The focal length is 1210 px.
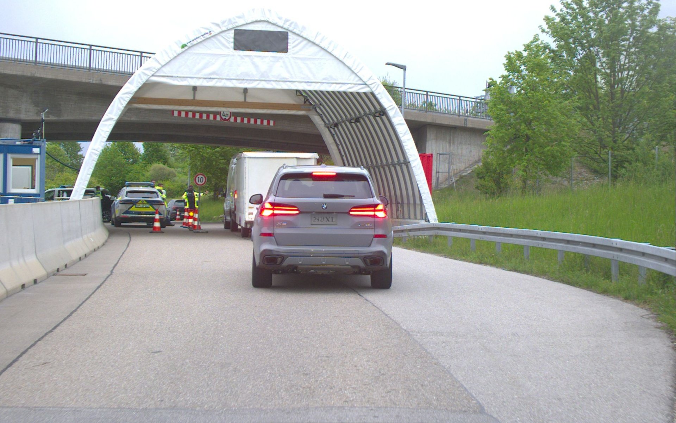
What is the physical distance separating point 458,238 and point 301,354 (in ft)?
66.4

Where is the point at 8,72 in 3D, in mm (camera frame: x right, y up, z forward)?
(-13346, 5459, 49153)

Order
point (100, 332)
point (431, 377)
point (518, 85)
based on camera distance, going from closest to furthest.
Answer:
point (431, 377) → point (100, 332) → point (518, 85)

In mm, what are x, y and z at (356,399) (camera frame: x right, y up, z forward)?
(149, -1359, 8595)

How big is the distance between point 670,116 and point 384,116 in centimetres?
1888

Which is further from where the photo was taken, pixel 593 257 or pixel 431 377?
pixel 593 257

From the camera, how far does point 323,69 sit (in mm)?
35590

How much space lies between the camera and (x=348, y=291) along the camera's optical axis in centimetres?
1705

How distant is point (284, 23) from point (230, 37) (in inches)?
64.8

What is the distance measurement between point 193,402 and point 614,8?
45.9m

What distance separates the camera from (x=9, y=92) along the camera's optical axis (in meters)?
51.5

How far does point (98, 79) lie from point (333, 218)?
3755 cm

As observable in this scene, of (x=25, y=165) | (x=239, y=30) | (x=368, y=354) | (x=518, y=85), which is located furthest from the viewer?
(x=518, y=85)

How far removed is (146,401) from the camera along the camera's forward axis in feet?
27.8

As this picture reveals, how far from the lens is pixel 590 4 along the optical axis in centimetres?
5178

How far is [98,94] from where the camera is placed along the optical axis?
2124 inches

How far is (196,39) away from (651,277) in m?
21.3

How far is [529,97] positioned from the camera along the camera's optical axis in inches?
1800

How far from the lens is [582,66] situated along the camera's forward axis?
50.9m

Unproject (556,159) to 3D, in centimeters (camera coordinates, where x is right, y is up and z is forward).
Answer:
(829, 178, 4524)

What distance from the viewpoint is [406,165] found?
39.0 meters

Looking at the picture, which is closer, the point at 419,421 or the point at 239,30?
the point at 419,421

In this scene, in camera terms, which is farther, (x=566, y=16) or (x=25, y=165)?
(x=566, y=16)
